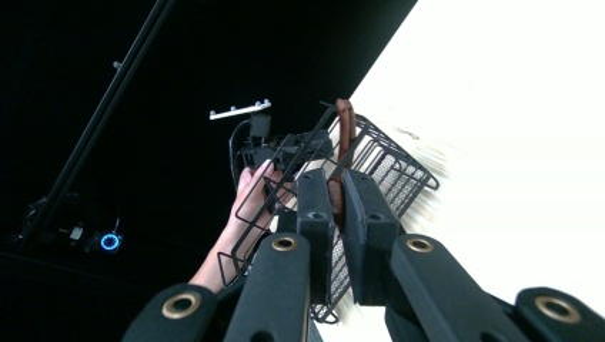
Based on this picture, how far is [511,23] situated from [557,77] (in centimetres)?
10.8

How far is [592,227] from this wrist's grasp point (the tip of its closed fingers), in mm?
231

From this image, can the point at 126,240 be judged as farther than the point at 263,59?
Yes

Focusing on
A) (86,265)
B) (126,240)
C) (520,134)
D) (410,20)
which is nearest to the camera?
(520,134)

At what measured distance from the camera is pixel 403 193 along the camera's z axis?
1.210ft

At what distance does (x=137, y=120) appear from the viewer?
98.7 cm

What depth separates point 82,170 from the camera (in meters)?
0.972

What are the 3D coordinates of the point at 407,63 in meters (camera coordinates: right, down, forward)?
(0.164, -0.168, 0.476)

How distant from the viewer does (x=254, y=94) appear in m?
1.075

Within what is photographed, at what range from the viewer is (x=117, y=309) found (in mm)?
1109

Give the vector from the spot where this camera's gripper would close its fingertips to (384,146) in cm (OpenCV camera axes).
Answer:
(8.9, -3.9, 25.2)

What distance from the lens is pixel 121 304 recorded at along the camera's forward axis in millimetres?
1119

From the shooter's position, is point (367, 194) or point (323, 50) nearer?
point (367, 194)

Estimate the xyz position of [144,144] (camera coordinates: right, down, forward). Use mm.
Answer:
(-523, -91, 1032)

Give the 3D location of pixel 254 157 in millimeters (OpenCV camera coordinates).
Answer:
(-62, -19, 413)

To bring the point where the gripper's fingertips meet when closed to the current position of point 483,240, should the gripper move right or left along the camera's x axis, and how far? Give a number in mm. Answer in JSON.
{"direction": "right", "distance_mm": 154}

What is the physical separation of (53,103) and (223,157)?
1.711ft

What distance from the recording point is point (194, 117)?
1048 mm

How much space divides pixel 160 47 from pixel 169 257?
819mm

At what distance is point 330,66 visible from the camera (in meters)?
1.104

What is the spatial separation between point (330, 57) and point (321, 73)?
6.0 centimetres

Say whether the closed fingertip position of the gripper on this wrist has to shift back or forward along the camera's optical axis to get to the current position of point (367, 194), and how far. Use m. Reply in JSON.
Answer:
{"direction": "back", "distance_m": 0.021}

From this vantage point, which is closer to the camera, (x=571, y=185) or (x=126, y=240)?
(x=571, y=185)

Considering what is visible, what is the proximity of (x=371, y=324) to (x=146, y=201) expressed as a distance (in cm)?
104.7

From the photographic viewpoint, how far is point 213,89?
3.355 ft

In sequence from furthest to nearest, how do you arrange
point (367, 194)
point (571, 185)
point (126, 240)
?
point (126, 240), point (571, 185), point (367, 194)

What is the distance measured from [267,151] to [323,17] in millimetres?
790
